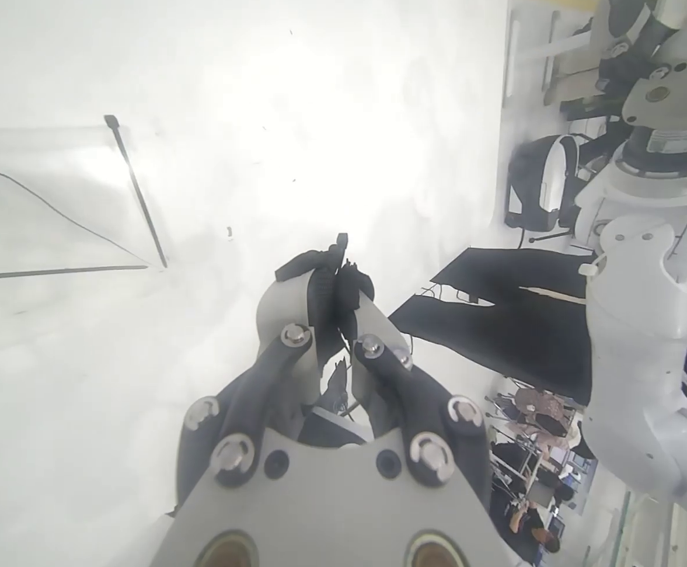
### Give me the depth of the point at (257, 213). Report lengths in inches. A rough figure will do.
Roughly 9 inches.

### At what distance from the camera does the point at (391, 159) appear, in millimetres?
Roughly 319 millimetres.

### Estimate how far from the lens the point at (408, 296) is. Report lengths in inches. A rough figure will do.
Roughly 17 inches.

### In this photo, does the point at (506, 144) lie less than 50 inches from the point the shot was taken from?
No.

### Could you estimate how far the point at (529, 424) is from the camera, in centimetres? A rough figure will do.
Roughly 340 centimetres.

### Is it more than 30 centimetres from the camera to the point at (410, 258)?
Yes.

